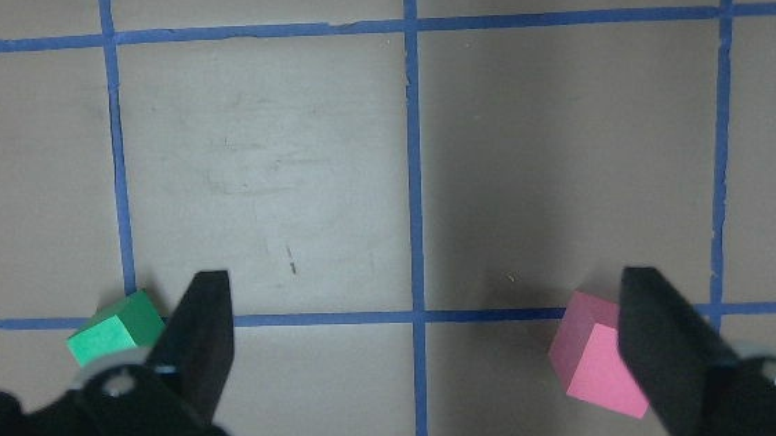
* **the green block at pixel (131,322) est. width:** 1.4 inches
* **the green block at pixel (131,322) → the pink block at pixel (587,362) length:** 13.6 inches
